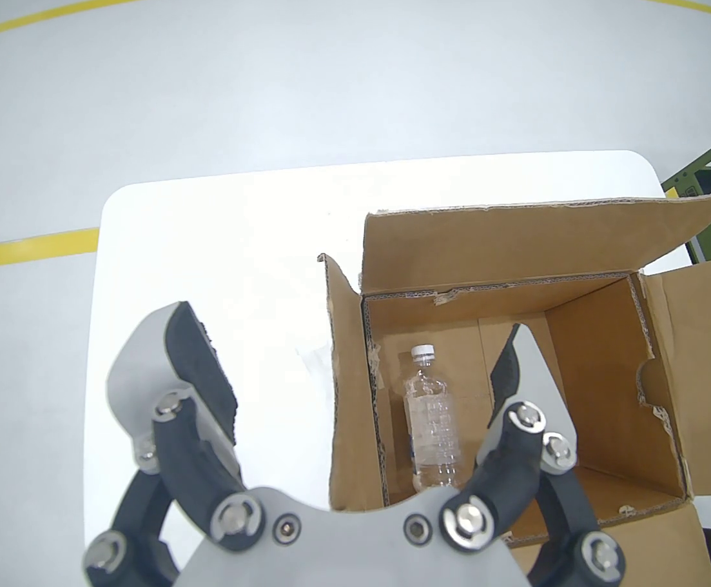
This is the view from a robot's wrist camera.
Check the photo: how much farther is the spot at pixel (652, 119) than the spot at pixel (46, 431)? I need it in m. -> Around 0.59 metres
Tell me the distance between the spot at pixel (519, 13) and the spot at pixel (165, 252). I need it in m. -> Around 2.26 metres
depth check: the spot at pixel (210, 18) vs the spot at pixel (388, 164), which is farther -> The spot at pixel (210, 18)
